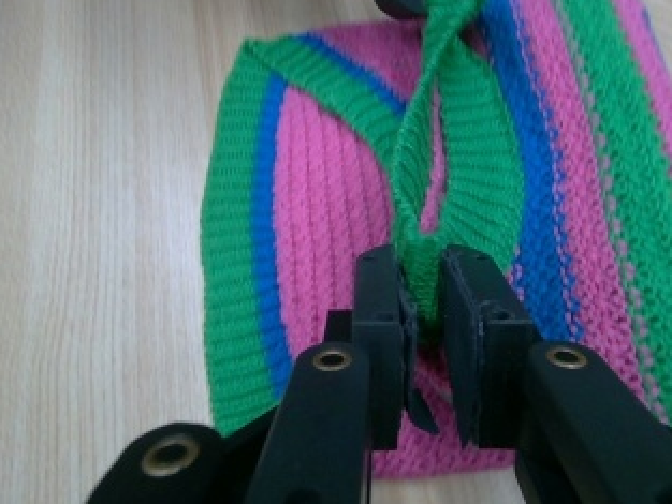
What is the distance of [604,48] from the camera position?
0.155 meters

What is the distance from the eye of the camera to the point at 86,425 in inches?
5.42

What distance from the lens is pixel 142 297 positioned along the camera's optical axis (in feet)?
0.499

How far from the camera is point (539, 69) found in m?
0.157

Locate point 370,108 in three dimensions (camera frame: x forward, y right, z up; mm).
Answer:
(167, 13, 52)

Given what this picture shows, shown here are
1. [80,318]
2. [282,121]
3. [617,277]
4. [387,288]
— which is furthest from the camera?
[282,121]

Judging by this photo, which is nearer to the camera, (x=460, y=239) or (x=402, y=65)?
(x=460, y=239)

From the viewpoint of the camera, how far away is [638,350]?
4.42 inches

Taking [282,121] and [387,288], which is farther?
[282,121]

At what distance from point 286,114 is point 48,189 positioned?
0.285 ft

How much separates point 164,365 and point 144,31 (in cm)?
14.2

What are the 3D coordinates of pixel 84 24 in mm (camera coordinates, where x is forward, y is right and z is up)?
(205, -105, 96)

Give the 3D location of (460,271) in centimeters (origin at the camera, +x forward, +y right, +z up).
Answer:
(9.1, 2.5, -0.4)

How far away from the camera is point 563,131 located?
0.144m

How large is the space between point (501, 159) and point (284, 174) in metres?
0.073

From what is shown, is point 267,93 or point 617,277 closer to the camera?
point 617,277

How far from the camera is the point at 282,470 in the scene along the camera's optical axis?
2.03 inches

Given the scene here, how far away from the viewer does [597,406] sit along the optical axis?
5.7 cm

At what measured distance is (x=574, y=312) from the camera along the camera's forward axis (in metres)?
0.118

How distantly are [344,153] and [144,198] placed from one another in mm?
71

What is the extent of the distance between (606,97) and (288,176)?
110 millimetres

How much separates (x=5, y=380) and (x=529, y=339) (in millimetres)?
149

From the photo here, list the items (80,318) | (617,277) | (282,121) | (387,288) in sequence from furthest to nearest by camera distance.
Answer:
(282,121)
(80,318)
(617,277)
(387,288)
